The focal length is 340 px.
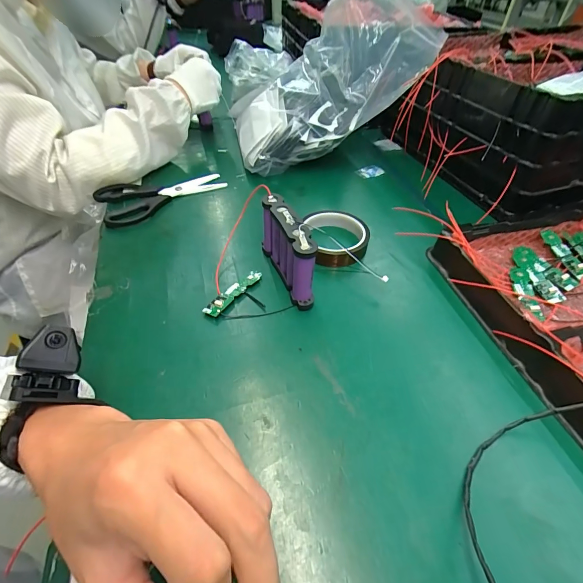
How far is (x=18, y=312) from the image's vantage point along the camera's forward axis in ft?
2.312

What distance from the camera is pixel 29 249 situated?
0.654 meters

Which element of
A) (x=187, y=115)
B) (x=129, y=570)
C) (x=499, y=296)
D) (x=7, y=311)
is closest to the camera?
(x=129, y=570)

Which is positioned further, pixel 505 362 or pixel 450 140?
pixel 450 140

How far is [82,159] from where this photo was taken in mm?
501

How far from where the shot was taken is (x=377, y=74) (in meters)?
0.475

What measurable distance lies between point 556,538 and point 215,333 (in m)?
0.313

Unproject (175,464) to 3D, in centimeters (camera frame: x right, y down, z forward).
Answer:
(-4.8, 7.2, 13.9)

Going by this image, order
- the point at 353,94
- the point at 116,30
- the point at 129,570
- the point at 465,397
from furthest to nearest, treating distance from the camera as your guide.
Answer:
1. the point at 116,30
2. the point at 353,94
3. the point at 465,397
4. the point at 129,570

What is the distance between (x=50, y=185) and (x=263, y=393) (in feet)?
1.440

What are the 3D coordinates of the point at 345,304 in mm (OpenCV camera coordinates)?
(62, 15, 385)

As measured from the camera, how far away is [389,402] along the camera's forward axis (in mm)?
299

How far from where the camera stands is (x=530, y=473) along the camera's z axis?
0.262 meters

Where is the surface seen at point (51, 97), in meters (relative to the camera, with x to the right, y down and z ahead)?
(-0.370, -0.299, 0.519)

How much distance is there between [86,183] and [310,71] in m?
0.436

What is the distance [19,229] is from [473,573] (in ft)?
2.627

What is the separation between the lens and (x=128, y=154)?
52.9 centimetres

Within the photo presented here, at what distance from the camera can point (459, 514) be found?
0.782ft

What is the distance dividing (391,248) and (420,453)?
262mm

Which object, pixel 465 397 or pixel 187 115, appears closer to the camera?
pixel 465 397

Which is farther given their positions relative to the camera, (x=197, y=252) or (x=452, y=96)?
(x=452, y=96)

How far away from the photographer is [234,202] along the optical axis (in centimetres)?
52.7

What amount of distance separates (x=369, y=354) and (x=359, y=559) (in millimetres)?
165
